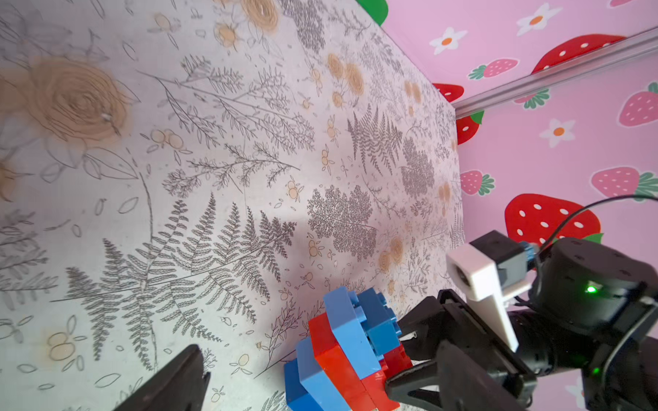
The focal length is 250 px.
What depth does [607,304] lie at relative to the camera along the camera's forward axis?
0.613 feet

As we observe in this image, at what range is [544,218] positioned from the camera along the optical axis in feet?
1.979

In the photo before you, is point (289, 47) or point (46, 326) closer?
point (46, 326)

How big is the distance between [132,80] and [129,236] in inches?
3.64

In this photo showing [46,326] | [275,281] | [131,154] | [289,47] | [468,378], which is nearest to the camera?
[468,378]

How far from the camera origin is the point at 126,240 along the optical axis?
0.144 m

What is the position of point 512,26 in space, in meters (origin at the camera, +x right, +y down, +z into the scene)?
(0.350, -0.320, 0.488)

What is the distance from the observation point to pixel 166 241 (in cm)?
15.9

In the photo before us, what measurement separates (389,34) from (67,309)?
1.858 ft

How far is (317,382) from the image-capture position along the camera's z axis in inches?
7.15

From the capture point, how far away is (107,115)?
14.5 cm

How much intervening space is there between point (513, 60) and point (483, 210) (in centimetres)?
34.1

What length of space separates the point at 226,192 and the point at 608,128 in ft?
2.596

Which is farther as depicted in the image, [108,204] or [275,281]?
[275,281]

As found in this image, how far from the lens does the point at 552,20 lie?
0.483m

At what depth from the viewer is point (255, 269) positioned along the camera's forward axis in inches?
8.01

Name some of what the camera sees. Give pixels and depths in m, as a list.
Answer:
- heart [343,351]: 0.173 m

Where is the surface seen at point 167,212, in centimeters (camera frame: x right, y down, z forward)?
(-10.7, 0.5, 16.2)
